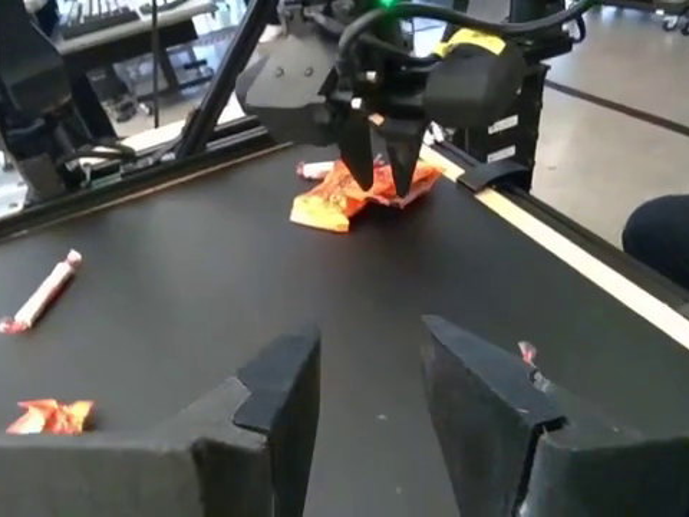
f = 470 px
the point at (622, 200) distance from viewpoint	170.8 cm.
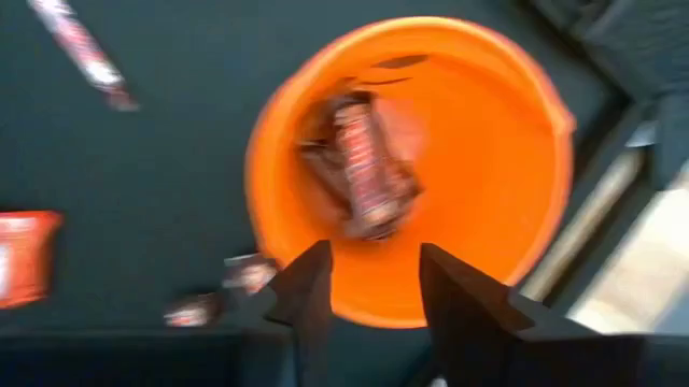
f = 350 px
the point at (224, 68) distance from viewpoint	24.5 cm.
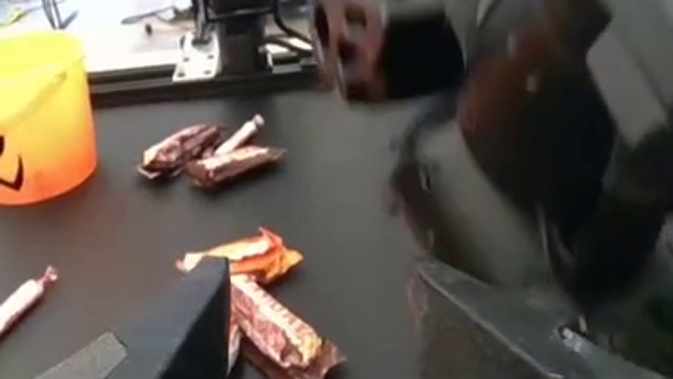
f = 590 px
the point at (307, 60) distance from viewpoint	69.0 cm.
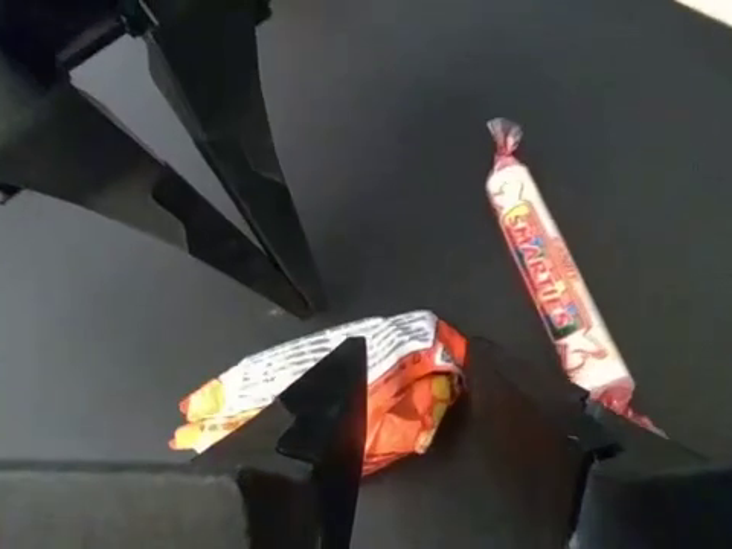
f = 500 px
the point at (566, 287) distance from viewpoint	11.6 cm.
